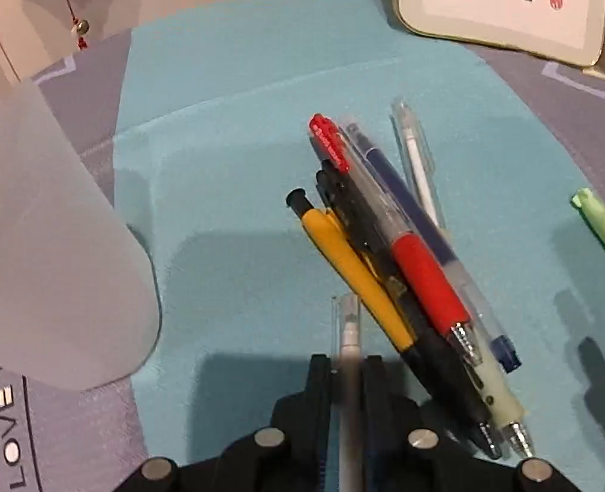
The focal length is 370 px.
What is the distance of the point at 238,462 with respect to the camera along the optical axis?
0.068 m

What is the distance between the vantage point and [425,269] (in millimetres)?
117

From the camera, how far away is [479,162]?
171mm

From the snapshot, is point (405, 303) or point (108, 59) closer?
point (405, 303)

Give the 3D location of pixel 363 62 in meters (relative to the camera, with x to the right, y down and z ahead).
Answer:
(0.036, -0.122, 0.220)

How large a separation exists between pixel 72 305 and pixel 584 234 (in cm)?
21.7

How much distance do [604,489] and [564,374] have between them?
0.185ft

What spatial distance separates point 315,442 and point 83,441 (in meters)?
0.107

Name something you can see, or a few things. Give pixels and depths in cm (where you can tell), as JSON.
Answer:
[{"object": "frosted white cup", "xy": [8, 243]}, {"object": "teal mat", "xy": [229, 153], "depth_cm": 18.3}, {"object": "thin white pen", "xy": [349, 423], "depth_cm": 11.1}]

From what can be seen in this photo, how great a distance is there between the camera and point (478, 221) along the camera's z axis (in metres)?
0.153

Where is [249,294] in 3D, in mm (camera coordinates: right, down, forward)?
(-21, 19, 143)

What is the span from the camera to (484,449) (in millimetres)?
95

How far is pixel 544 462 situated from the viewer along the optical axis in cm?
5.6

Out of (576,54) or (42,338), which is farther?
(576,54)

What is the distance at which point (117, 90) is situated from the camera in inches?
9.06

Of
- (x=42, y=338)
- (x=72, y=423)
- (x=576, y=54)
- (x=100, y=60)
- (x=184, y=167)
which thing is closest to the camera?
(x=42, y=338)

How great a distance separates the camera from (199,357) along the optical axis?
5.17 inches

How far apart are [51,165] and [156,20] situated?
30.8cm
